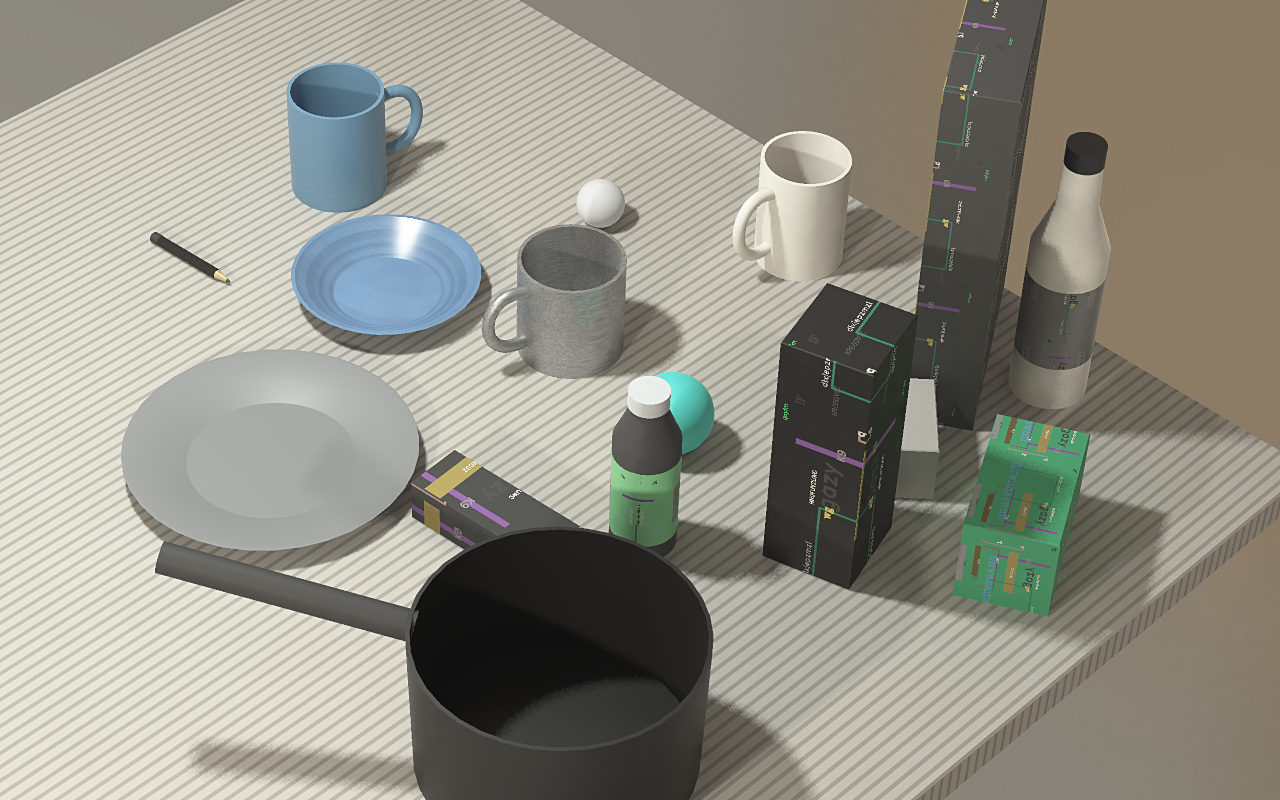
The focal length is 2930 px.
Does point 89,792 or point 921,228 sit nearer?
point 89,792

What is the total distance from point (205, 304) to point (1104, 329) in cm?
169.8

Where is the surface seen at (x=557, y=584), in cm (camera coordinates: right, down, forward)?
(-5.6, 12.6, 200.5)

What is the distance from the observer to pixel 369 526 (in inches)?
83.96

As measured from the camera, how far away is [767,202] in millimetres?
2324

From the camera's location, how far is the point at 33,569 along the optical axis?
2089 mm

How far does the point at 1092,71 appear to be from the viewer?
13.626 ft

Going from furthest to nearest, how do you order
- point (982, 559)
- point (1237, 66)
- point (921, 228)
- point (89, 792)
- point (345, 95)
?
point (1237, 66) > point (921, 228) > point (345, 95) > point (982, 559) > point (89, 792)

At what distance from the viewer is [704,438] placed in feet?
7.152

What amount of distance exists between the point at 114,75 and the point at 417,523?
0.618 m

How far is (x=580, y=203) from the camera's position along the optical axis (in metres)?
2.381

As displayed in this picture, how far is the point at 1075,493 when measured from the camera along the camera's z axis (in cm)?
209.5

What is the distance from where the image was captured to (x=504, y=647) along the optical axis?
2.033 meters

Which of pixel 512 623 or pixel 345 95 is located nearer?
pixel 512 623

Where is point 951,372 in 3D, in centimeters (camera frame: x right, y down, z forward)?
(23.3, -2.1, 219.8)

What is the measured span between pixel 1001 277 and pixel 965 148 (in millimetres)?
216

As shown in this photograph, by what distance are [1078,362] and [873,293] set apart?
0.653ft

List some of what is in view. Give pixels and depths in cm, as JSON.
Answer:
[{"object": "bottle", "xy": [646, 468], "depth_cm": 205.4}]
